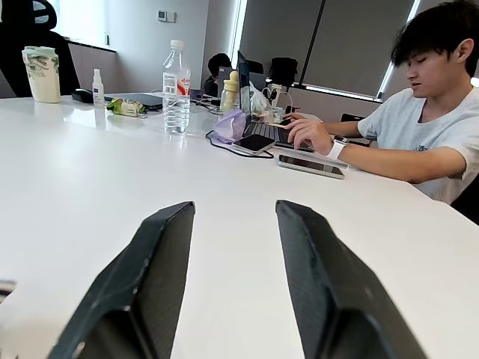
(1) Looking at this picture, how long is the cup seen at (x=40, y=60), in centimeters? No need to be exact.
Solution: about 16 cm
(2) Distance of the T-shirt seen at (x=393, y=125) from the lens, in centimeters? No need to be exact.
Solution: about 88 cm
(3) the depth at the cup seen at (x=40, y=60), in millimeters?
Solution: about 662 mm
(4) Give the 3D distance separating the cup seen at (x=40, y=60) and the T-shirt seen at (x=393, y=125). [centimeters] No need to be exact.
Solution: about 121 cm
